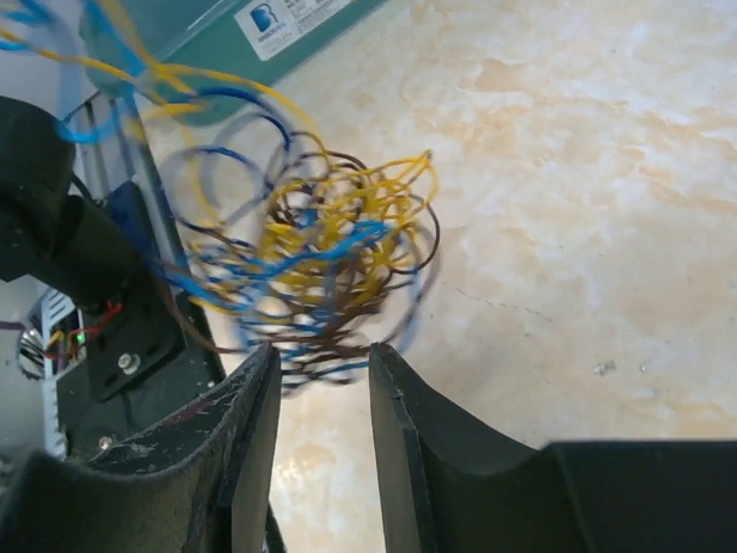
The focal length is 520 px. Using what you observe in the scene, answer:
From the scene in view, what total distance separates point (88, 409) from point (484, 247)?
26.9 centimetres

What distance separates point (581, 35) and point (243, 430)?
324mm

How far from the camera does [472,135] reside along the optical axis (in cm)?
31.8

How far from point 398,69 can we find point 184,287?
220 millimetres

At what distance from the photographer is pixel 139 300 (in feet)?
1.155

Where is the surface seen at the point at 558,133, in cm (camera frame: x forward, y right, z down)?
(29.3, 10.5, -8.0)

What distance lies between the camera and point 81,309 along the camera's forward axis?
0.366m

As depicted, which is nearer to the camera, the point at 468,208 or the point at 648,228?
the point at 648,228

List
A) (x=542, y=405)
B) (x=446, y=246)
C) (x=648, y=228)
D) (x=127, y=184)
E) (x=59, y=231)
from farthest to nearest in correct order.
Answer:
(x=127, y=184)
(x=59, y=231)
(x=446, y=246)
(x=648, y=228)
(x=542, y=405)

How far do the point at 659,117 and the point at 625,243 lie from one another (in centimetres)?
7.7

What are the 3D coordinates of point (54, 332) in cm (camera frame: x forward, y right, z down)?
(38.2, -24.2, 4.3)

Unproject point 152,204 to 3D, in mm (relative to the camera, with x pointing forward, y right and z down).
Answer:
(424, -182, -60)

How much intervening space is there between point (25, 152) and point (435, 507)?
30.1cm

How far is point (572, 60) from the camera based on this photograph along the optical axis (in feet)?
1.037

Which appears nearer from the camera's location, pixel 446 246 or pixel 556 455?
pixel 556 455

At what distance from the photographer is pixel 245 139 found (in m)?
0.415

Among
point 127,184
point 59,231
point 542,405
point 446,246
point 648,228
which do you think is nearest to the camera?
point 542,405

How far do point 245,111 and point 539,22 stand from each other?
0.772 feet

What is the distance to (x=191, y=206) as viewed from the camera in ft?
1.314

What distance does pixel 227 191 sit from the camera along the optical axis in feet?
1.279

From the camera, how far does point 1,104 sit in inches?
11.01

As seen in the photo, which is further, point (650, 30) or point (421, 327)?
point (650, 30)

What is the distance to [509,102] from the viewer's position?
0.319 meters
